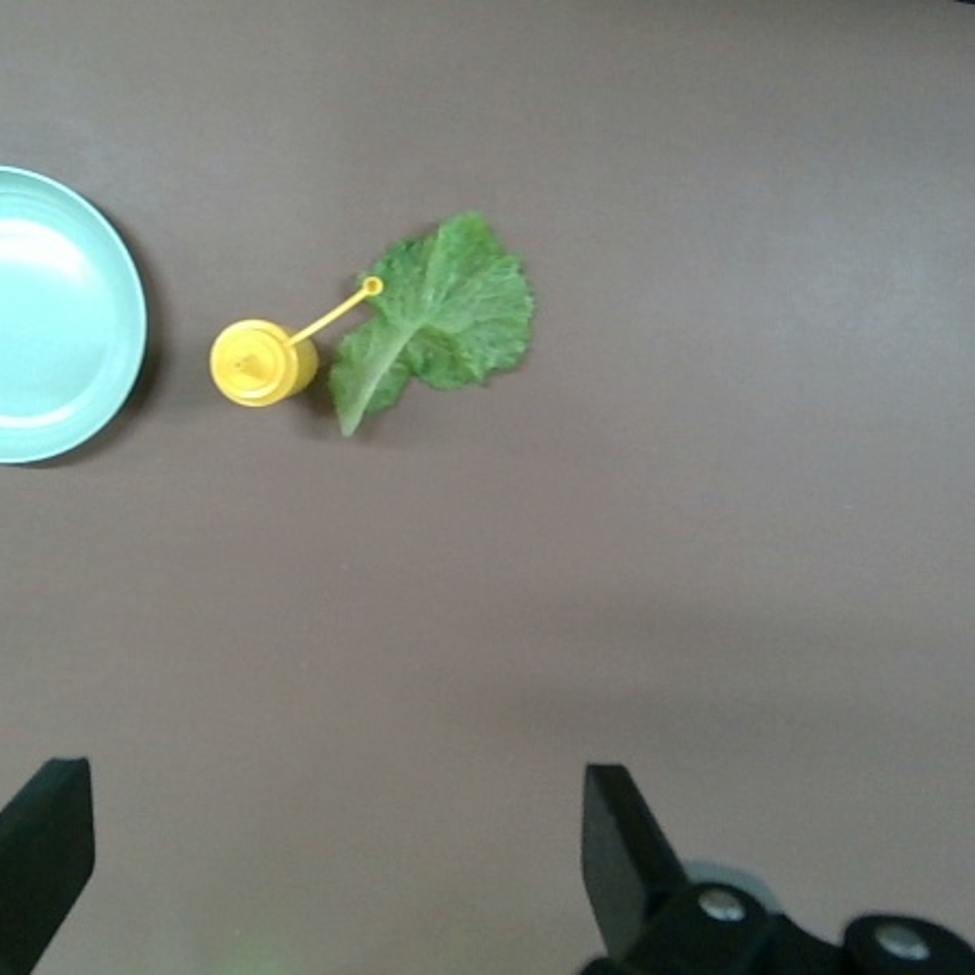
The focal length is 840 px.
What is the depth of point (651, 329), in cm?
60.3
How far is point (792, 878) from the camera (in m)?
0.673
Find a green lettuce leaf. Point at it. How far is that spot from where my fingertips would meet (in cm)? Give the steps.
Where the fingertips would meet: pixel (346, 784), depth: about 16.4 cm
Green lettuce leaf: pixel (446, 325), depth: about 57.6 cm
Ahead = object depth - fingertip depth = 57.6 - 16.4 = 41.2 cm
Right of the fingertips: about 4.2 cm
Down from the fingertips: about -16.6 cm
Straight-line distance = sqrt(ahead^2 + right^2 + down^2) = sqrt(41.2^2 + 4.2^2 + (-16.6)^2) = 44.6 cm
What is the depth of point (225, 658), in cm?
63.3
